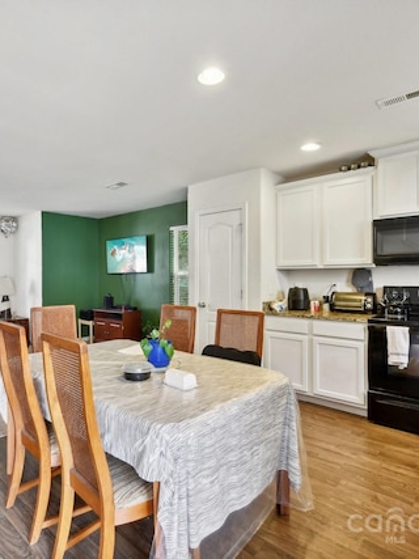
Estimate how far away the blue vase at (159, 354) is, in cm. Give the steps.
Opposite edges: (158, 340), (158, 368)
Actual size ≈ 15.7 cm
Size in pixels = 368 - 340 = 28 px
Focal length ≈ 360 px
Distance = focal length * actual size / size in pixels = 360 * 15.7 / 28 = 201.9 cm
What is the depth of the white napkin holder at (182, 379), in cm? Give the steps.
Opposite edges: (164, 375), (197, 384)
Actual size ≈ 16.4 cm
Size in pixels = sqrt((197 - 164)^2 + (384 - 375)^2) = 34 px
Distance = focal length * actual size / size in pixels = 360 * 16.4 / 34 = 173.6 cm
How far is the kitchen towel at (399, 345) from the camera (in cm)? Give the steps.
Opposite edges: (399, 325), (399, 369)
Actual size ≈ 35.0 cm
Size in pixels = 369 - 325 = 44 px
Distance = focal length * actual size / size in pixels = 360 * 35.0 / 44 = 286.4 cm
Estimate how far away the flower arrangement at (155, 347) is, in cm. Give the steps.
Opposite edges: (166, 319), (166, 367)
Actual size ≈ 26.3 cm
Size in pixels = 367 - 319 = 48 px
Distance = focal length * actual size / size in pixels = 360 * 26.3 / 48 = 197.2 cm
